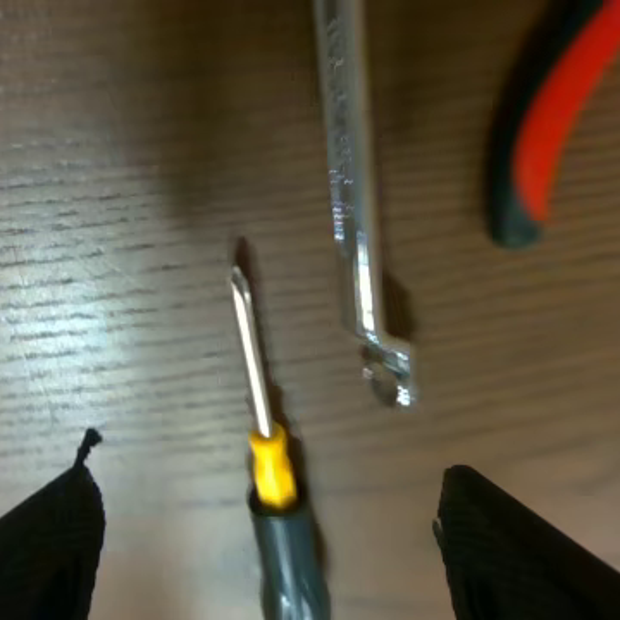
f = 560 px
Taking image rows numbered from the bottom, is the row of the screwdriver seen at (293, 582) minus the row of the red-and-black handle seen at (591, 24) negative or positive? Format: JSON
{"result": "negative"}
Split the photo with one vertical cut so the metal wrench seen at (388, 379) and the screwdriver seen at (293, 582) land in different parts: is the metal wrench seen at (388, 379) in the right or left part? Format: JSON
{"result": "right"}
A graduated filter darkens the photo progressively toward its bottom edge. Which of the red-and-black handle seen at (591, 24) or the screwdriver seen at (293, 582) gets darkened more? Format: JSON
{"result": "the screwdriver"}
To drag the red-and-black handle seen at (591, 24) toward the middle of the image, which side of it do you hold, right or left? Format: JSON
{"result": "left"}
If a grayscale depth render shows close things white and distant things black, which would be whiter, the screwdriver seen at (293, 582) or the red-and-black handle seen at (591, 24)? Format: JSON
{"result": "the red-and-black handle"}
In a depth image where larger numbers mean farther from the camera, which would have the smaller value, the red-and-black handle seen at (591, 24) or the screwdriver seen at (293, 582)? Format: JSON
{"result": "the red-and-black handle"}
